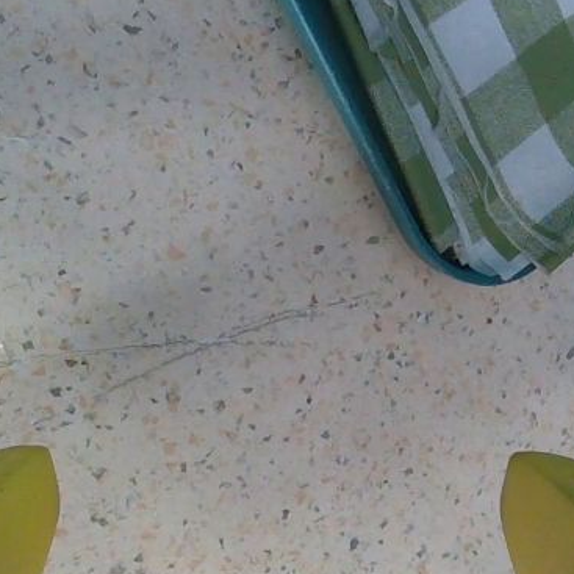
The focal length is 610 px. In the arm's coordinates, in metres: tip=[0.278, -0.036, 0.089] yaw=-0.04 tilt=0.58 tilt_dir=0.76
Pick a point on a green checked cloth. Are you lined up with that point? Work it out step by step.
Green checked cloth: pixel (559, 35)
Going straight down, the gripper lands at: (159, 368)
Offset right in the image: about 0.131 m
Offset up in the image: about 0.100 m
Image right, in the arm's axes = (cos(yaw), sin(yaw)) = (cos(-0.04), sin(-0.04)) = (0.999, -0.040)
Image up, in the arm's axes = (-sin(yaw), cos(yaw)) = (0.040, 0.999)
Move = offset right * image right + offset up * image up = 0.131 * (0.999, -0.040) + 0.100 * (0.040, 0.999) = (0.135, 0.095) m
Goal = tip + move = (0.278, -0.036) + (0.135, 0.095) = (0.413, 0.059) m
Distance to move = sqrt(0.135^2 + 0.095^2) = 0.165 m
Lined up (within 0.02 m)? 0.165 >= 0.02, so no
